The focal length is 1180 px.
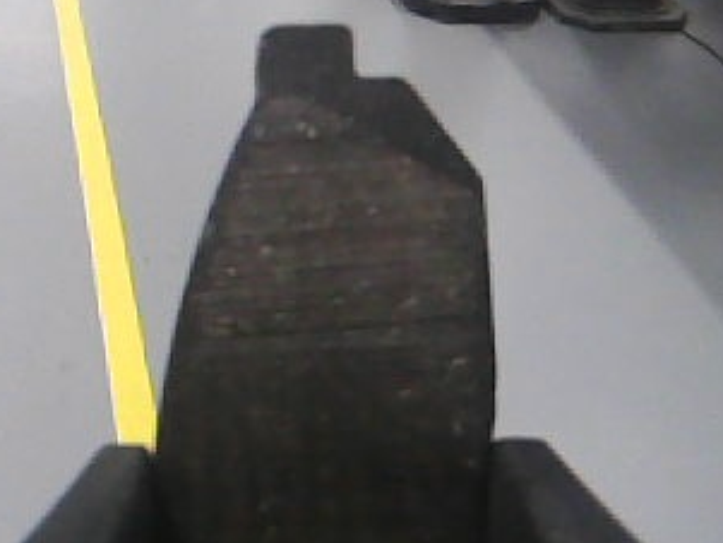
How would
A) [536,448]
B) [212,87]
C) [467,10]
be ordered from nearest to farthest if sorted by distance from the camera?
1. [536,448]
2. [212,87]
3. [467,10]

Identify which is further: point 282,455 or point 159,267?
point 159,267

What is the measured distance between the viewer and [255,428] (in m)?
0.120

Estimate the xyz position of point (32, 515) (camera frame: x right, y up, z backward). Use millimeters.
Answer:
(-397, -294, -1432)

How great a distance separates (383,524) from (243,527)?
0.014 meters

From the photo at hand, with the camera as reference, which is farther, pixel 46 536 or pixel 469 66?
pixel 469 66

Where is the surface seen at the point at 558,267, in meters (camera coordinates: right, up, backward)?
(0.341, 0.006, -2.071)

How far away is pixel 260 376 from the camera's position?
121 mm

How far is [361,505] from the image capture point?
120mm

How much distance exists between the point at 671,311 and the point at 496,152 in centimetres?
54.8

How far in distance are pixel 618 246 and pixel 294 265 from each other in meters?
2.087

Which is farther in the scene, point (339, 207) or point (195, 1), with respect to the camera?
point (195, 1)

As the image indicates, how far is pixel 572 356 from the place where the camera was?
1.871 m

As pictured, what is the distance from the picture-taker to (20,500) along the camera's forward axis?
4.760 feet

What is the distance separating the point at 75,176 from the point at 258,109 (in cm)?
199.3

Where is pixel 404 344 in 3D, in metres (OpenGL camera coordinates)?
(0.004, -0.008, -0.124)

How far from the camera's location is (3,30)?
2532 mm

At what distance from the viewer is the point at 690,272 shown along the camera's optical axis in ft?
6.967

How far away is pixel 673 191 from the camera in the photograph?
2364 mm

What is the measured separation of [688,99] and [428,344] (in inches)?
107.58

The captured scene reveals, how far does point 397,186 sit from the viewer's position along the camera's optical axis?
0.136 metres

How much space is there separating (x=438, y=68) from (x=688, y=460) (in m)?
1.264

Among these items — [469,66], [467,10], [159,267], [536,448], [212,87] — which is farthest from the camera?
[467,10]
